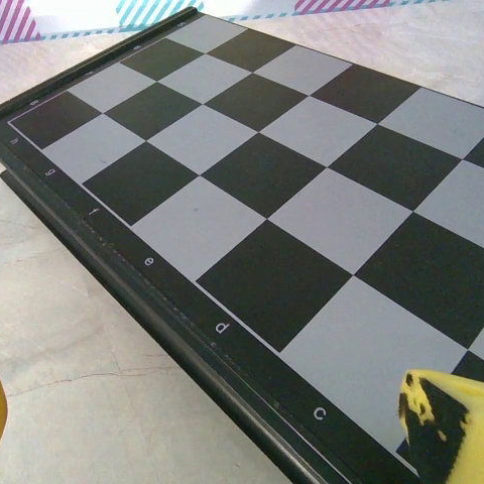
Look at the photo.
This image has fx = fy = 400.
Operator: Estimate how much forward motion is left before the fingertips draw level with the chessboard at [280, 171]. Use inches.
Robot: 4.1in in the pointing direction.
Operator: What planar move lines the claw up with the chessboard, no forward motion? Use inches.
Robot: The offset is 1.4in to the right and 0.9in up.
